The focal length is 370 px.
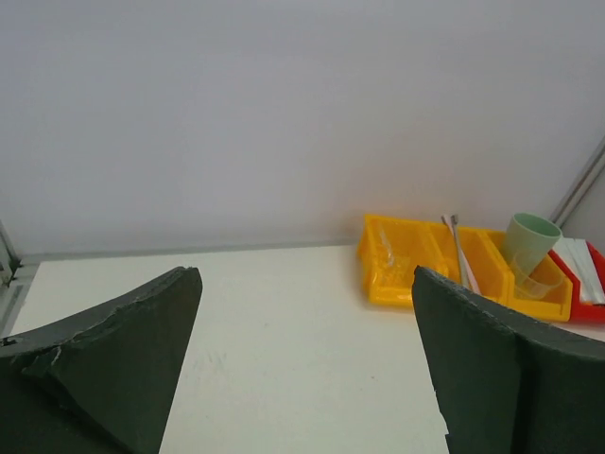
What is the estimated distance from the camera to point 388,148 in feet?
2.243

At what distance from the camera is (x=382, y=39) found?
55.9cm

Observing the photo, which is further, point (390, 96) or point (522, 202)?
point (522, 202)

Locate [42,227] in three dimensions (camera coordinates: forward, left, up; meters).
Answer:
(0.608, 0.433, 0.005)

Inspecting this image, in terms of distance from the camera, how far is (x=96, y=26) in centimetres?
46.1

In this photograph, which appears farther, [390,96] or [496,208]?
[496,208]

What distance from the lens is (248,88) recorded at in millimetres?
554

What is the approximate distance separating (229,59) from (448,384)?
1.725 feet

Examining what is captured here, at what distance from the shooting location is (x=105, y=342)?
0.271 feet

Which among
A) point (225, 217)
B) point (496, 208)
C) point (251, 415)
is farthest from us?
point (496, 208)

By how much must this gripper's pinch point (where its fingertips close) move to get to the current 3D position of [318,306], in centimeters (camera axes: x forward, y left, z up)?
(46.8, -2.5, -10.9)

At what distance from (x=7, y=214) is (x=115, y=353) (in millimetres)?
650

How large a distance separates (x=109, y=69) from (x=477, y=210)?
30.31 inches

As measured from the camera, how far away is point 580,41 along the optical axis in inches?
25.40

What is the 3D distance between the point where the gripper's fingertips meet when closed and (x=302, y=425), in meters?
0.381

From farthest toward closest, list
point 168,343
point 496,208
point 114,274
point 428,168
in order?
point 496,208 → point 428,168 → point 114,274 → point 168,343

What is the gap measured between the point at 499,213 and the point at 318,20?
0.621 m

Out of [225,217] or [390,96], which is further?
[225,217]

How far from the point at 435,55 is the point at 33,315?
2.394ft

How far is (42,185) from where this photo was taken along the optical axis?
56.6cm

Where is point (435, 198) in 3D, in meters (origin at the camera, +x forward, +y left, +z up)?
(0.790, -0.283, 0.069)

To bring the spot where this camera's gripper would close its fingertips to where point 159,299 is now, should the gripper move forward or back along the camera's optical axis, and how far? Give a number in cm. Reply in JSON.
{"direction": "back", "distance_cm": 3.7}

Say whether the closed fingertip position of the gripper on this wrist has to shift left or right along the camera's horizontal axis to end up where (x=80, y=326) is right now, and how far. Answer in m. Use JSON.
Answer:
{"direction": "left", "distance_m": 0.051}

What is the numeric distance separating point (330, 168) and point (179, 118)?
272mm

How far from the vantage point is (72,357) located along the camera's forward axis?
0.234 feet

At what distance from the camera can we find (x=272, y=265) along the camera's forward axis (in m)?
0.682

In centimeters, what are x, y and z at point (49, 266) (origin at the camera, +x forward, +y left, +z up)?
(60.6, 41.9, -5.9)
